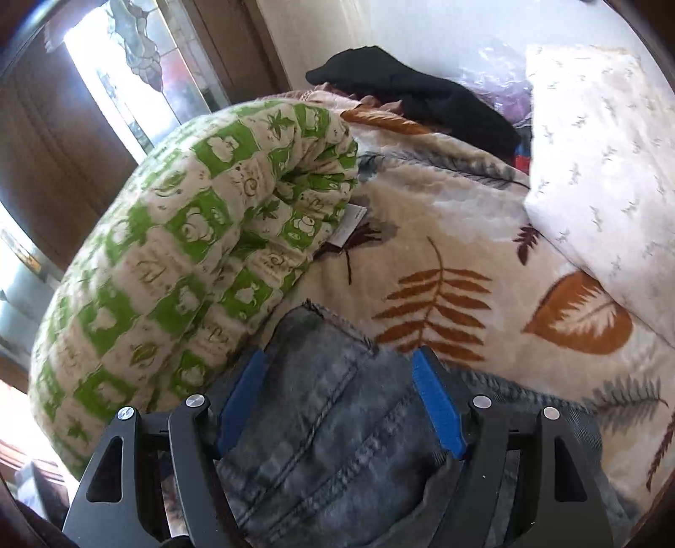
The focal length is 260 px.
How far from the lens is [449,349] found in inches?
7.91

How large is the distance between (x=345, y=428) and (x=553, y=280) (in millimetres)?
254

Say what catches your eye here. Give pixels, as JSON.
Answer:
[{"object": "white pillow", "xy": [603, 169]}]

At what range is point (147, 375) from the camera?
5.38 inches

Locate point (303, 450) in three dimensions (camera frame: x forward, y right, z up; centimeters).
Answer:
(13.4, -1.9, -10.4)

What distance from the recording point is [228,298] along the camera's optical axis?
0.213 meters

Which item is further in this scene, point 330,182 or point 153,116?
point 153,116

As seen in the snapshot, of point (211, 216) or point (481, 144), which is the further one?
point (481, 144)

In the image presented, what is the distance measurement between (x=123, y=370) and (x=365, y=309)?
0.678 feet

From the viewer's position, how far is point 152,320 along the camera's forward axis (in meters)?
0.135

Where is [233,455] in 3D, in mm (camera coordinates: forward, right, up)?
(134, -68, -116)

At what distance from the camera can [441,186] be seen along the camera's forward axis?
280mm

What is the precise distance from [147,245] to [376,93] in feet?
1.286

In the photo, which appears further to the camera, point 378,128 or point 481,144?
point 378,128

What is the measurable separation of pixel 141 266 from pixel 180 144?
0.382ft

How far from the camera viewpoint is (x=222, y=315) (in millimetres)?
209

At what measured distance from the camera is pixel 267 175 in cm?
18.3

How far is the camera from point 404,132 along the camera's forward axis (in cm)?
29.7
